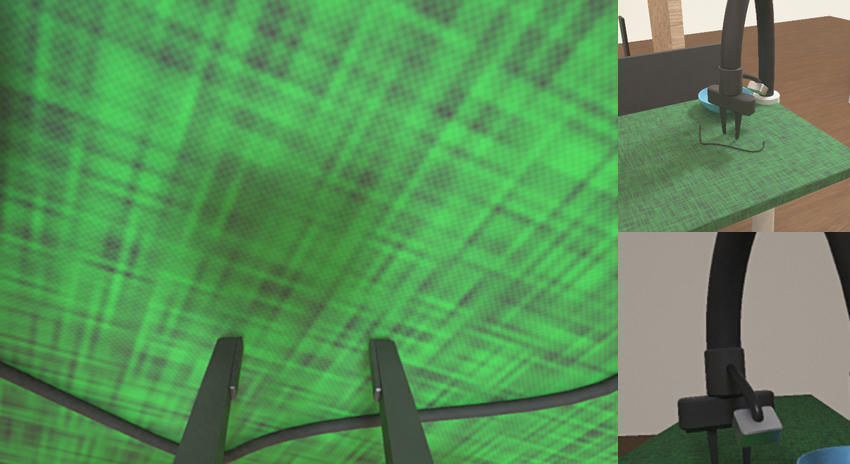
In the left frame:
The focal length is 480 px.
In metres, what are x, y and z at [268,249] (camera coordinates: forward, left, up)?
(0.122, 0.010, -0.004)

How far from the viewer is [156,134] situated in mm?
103

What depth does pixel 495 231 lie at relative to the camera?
0.117 metres

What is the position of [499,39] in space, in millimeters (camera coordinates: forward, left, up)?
(89, -36, 36)

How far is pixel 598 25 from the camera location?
0.087 meters

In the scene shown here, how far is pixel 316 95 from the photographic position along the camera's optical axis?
9.7 centimetres

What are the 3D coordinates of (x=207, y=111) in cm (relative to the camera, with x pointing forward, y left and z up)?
(9.9, 2.1, 2.5)

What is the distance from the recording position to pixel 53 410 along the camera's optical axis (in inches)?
6.71

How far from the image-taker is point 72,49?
0.092 metres

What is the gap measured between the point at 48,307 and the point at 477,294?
12.2cm

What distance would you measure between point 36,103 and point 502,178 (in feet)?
0.335

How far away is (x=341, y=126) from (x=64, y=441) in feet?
0.547

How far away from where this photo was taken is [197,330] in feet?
0.466

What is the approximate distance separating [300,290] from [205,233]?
0.031 m

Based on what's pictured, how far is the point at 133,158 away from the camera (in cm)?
10.7

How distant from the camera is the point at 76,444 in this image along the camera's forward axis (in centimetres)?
18.5
